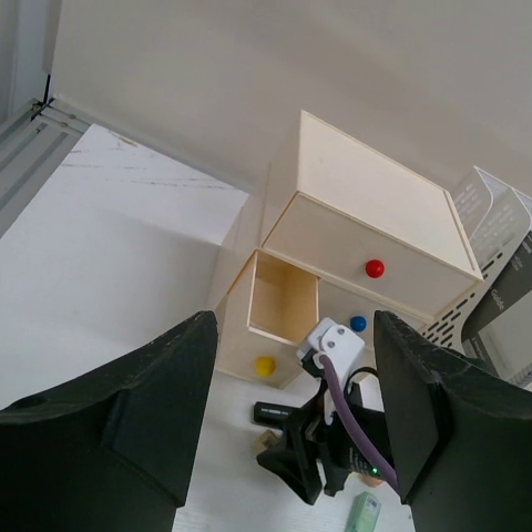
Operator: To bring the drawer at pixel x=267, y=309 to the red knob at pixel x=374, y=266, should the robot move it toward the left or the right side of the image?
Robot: right
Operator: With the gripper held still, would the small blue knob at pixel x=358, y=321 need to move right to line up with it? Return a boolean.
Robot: false
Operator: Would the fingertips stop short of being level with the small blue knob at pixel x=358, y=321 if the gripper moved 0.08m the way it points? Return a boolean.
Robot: true
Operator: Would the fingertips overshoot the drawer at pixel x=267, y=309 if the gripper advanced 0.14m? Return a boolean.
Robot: false
